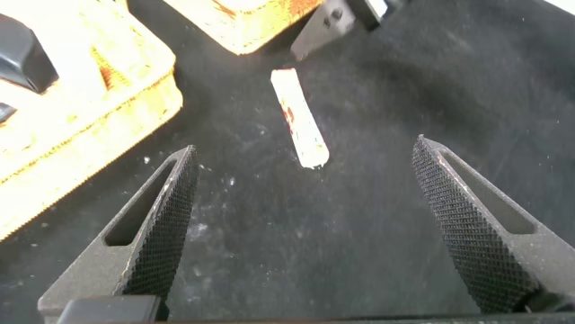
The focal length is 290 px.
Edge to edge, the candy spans 3 centimetres.
